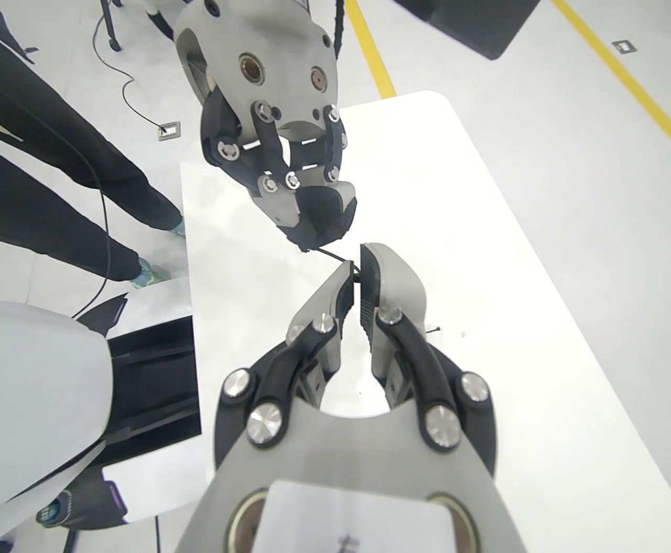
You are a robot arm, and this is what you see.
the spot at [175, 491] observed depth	0.558 metres
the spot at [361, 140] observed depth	0.501 metres
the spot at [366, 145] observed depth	0.497 metres
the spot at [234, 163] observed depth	0.119 metres
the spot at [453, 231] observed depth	0.439 metres
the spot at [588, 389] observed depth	0.360 metres
